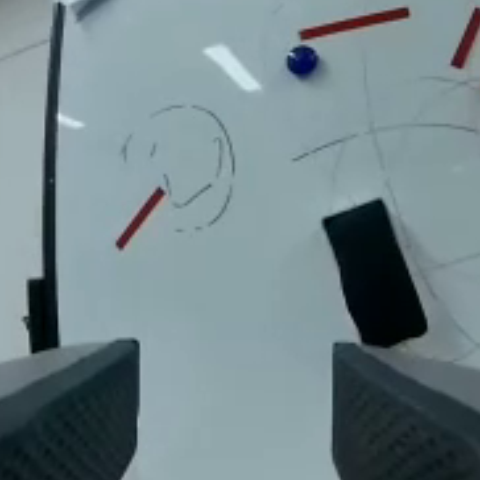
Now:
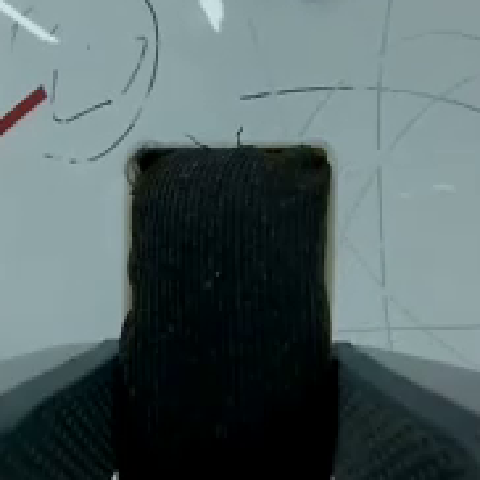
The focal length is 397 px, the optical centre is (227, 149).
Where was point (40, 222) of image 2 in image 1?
[187, 273]
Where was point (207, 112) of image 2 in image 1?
[274, 175]
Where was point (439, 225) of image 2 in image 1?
[432, 202]
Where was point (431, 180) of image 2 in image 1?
[419, 177]
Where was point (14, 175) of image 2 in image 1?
[159, 249]
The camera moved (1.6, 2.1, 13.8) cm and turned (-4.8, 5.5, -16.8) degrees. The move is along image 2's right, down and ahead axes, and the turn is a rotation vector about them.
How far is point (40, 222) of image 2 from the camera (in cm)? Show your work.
Same point in image 1: (187, 273)
Lens distortion: too large to triangulate
Estimated depth ≈ 23.6 cm
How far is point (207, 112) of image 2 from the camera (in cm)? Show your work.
Same point in image 1: (274, 175)
Lens distortion: small
Corrected for the turn = (274, 175) rotated by (4.8, -5.5, 16.8) degrees = (232, 149)
Disparity in y = 149 − 112 = 37 px
Pixels from centre = 149 − 149 = 0 px
Depth = (focal length × move down − pixels from centre × move ahead) ÷ disparity = (397 × 2.1 − 0 × 13.8) ÷ 37 = (833.7 − 0) ÷ 37 = 833.7 ÷ 37 = 22.5 cm
